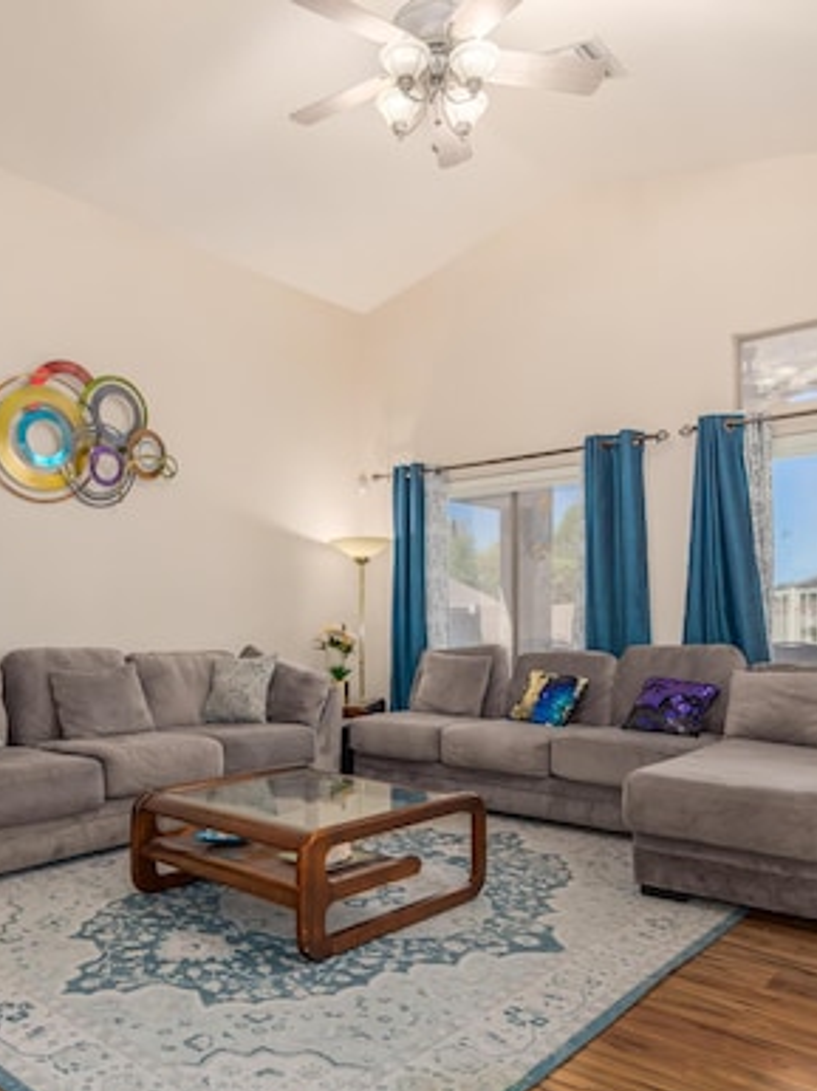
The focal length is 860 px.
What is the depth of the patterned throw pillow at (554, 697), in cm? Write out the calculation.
Opposite edges: (569, 675), (548, 725)
Actual span ~ 29.5 cm
Span in the image = sqrt((569 - 548)**2 + (725 - 675)**2) = 54 px
Depth = focal length * actual span / span in the image = 860 * 29.5 / 54 = 469.8 cm
